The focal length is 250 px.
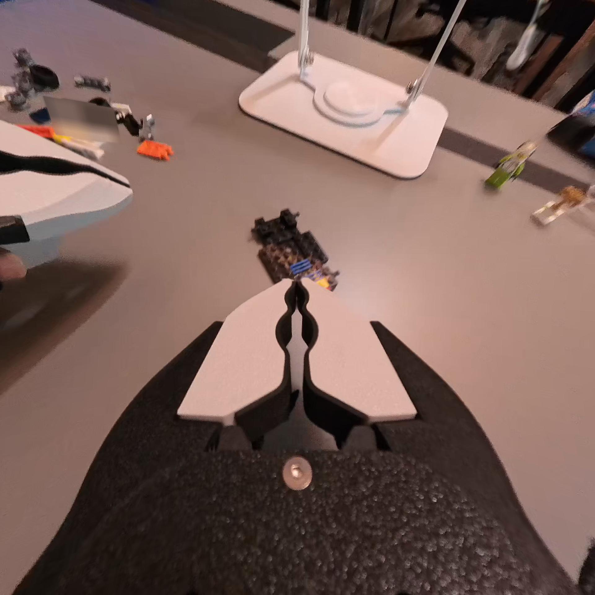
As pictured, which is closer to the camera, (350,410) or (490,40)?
(350,410)

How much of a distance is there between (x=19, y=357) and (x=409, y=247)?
29.2cm

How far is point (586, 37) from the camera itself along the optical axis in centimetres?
156.8

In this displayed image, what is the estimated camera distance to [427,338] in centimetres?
18.8

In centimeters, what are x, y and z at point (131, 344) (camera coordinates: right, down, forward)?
(-10.9, 3.1, 16.4)

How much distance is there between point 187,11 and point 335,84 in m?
0.28

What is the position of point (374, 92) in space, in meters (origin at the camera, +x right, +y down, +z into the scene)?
(0.096, -0.253, 0.308)

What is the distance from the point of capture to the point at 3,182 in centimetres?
10.5

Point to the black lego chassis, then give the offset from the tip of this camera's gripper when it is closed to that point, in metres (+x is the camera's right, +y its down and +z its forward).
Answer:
(291, 249), offset (-0.005, -0.032, 0.064)

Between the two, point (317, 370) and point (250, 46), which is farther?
point (250, 46)

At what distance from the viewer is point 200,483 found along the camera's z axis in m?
0.05

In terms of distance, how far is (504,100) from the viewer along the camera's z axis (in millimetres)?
354

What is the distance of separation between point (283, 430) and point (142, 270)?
6.00 inches

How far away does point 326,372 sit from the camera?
7.5cm

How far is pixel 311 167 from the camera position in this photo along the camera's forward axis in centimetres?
25.5

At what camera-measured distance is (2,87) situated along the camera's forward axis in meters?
0.25

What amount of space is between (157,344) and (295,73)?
365 millimetres
